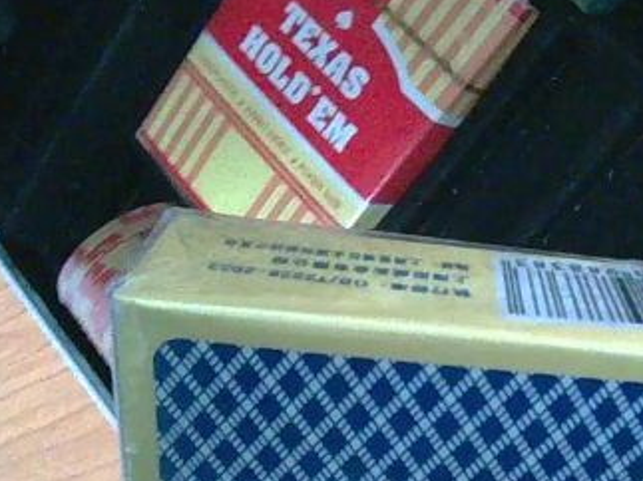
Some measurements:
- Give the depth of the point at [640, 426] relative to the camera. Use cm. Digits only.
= 6
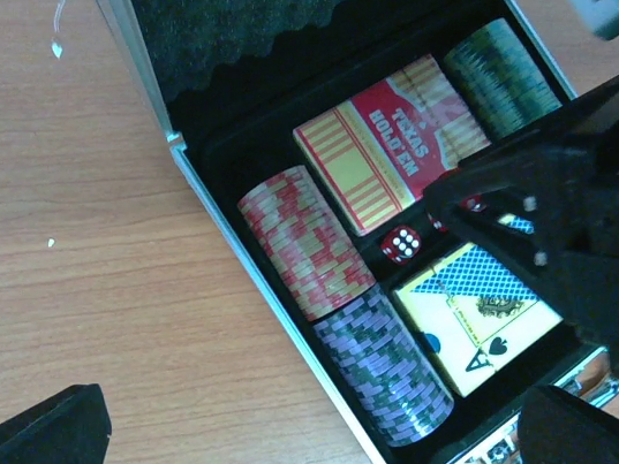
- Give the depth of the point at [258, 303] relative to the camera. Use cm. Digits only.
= 24
